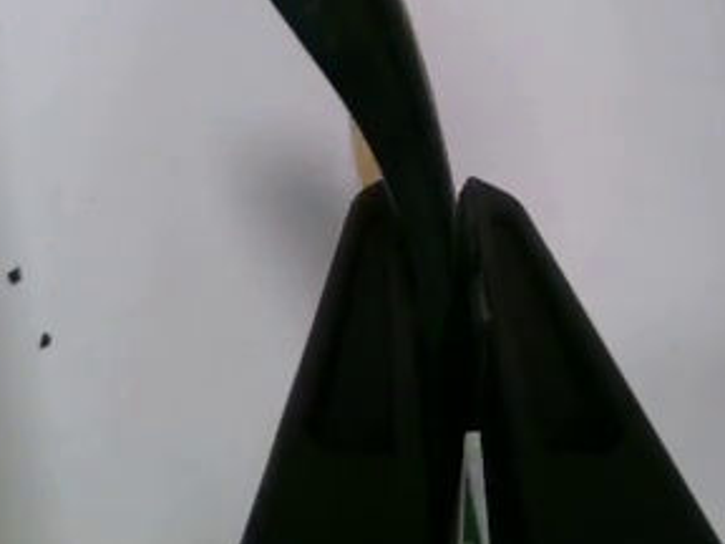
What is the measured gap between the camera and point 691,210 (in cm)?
22.4

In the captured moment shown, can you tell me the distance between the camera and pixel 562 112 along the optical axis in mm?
226

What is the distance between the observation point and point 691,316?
0.220m

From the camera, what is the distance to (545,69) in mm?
227

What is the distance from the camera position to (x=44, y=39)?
214 millimetres

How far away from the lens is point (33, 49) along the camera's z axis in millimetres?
214

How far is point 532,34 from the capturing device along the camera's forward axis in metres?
0.229

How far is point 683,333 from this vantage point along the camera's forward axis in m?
0.219

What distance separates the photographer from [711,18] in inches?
9.20
